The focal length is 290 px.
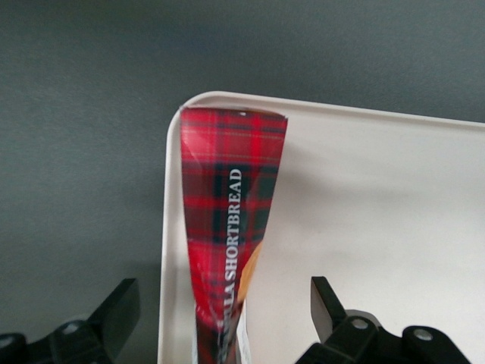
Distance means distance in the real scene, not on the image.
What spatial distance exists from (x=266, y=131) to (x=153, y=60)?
12.8cm

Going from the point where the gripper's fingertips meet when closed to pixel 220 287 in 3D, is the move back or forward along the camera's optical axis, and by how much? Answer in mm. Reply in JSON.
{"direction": "back", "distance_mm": 53}

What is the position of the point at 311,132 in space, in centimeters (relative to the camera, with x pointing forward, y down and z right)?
(22.0, -4.0, 5.0)

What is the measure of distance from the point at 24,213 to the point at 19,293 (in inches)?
2.13

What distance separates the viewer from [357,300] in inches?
9.73

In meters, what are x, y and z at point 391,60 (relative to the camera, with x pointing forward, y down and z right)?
(0.226, -0.097, 0.114)

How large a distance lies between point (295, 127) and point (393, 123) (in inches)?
3.23

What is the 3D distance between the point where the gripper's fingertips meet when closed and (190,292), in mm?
64

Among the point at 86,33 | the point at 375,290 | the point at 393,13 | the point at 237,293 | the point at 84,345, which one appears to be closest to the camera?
the point at 84,345

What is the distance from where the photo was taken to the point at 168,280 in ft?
0.68

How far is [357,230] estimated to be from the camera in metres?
0.24

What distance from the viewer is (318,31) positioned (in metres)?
0.21

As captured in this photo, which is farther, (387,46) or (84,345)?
(387,46)

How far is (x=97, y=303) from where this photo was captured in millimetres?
204

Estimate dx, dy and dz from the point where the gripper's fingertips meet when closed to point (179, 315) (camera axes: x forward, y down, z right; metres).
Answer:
(0.052, 0.043, -0.036)

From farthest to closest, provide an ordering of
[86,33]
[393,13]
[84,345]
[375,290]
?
[375,290], [393,13], [86,33], [84,345]

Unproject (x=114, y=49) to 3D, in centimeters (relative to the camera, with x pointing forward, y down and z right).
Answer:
(18.7, -8.7, -8.4)

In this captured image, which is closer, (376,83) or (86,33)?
(86,33)

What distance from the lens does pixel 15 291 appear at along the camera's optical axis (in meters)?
0.19

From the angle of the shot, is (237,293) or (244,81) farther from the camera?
(244,81)

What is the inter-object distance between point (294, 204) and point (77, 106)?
0.539 feet

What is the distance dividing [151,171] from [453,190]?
250 mm

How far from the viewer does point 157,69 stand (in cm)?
19.4

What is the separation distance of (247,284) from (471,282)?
10.29 inches

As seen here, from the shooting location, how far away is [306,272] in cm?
23.5

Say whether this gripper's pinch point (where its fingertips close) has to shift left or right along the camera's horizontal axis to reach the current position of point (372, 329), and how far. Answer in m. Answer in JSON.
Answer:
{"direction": "right", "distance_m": 0.056}

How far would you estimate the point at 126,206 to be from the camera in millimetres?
199
